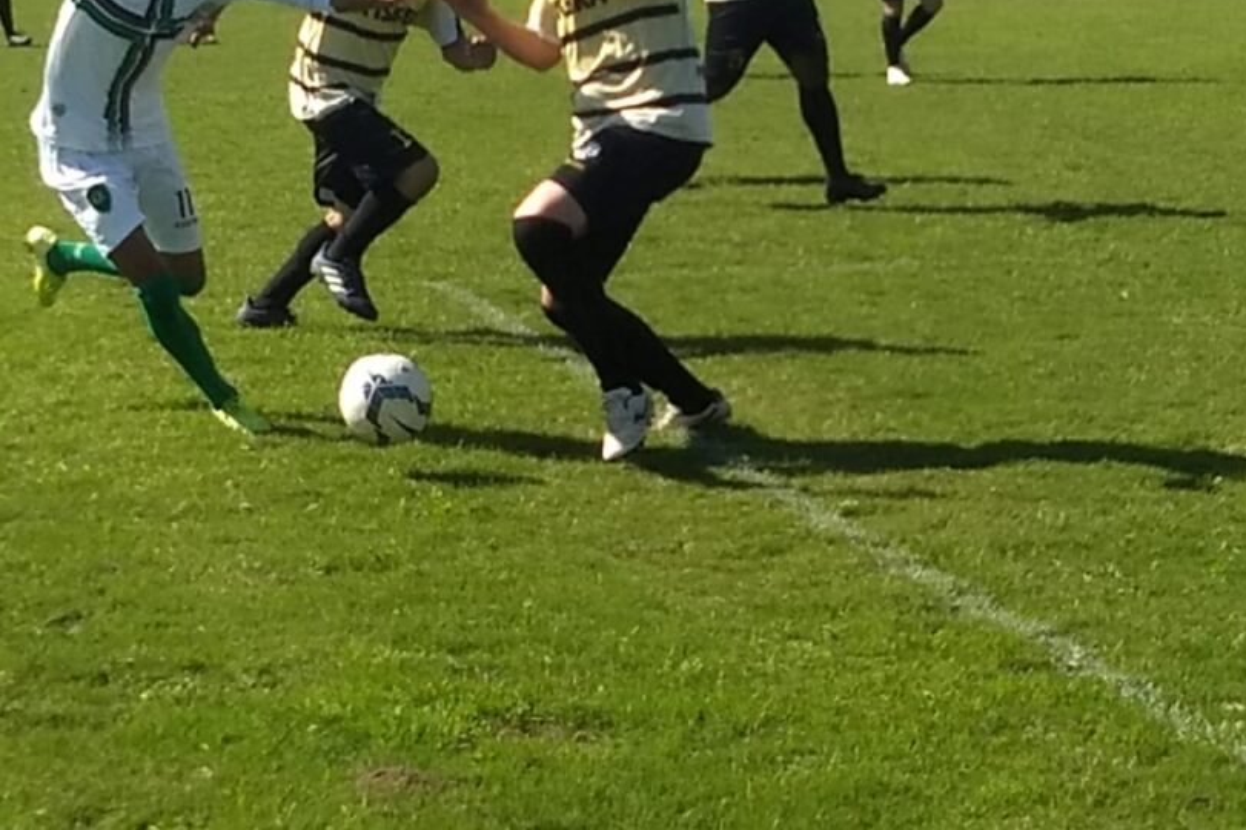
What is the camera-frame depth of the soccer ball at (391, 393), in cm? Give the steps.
Edges: (337, 399), (433, 399)
Physical size across the line of sight ≈ 30.0 cm
Size in the image = 433 − 337 = 96 px
Focal length ≈ 2570 px
Depth = focal length × physical size ÷ size in the image = 2570 × 30.0 ÷ 96 = 803.1 cm
